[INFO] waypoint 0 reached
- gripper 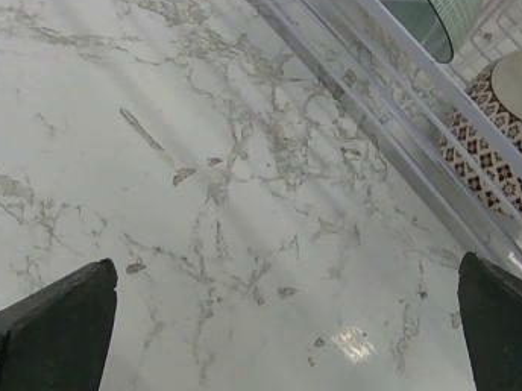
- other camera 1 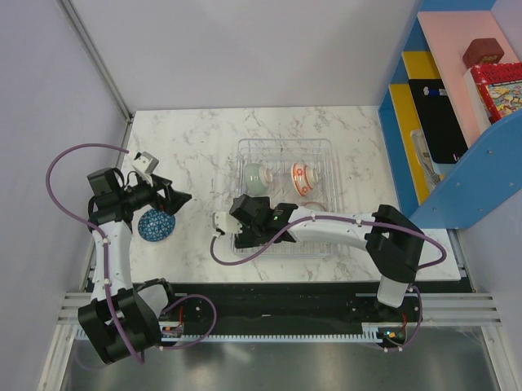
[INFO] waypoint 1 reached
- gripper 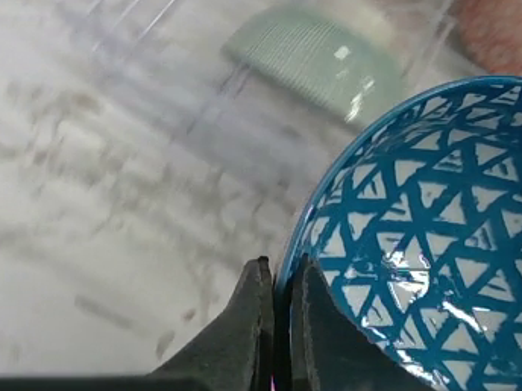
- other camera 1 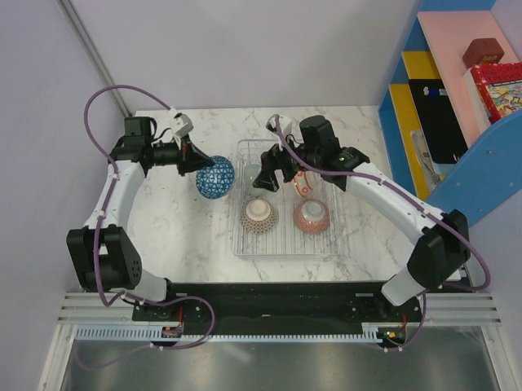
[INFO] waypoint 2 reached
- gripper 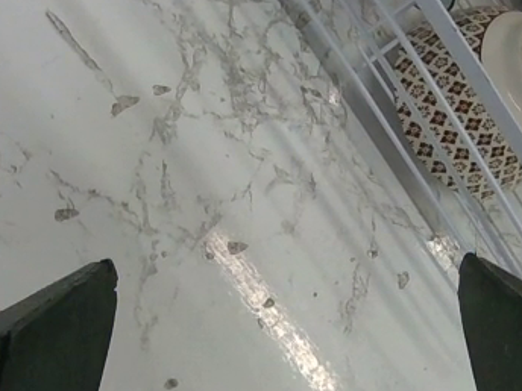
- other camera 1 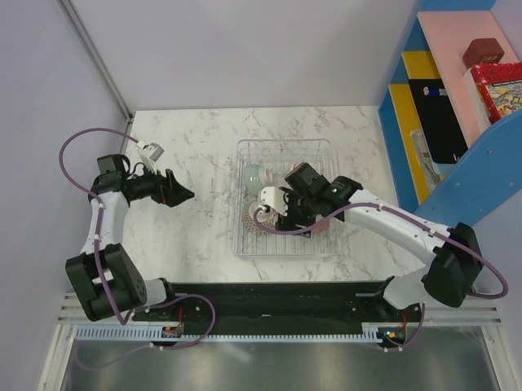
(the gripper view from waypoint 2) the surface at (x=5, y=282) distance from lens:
10.4 in.
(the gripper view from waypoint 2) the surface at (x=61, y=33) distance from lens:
11.6 in.
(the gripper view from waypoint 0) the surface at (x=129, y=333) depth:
12.5 in.
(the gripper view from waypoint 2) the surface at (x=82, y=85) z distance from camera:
11.6 in.
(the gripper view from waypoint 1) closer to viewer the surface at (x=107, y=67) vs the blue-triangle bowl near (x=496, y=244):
The blue-triangle bowl near (x=496, y=244).
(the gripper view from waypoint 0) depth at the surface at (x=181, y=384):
12.3 in.
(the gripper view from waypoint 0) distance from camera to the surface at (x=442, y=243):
14.3 in.
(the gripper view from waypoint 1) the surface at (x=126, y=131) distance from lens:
15.3 in.
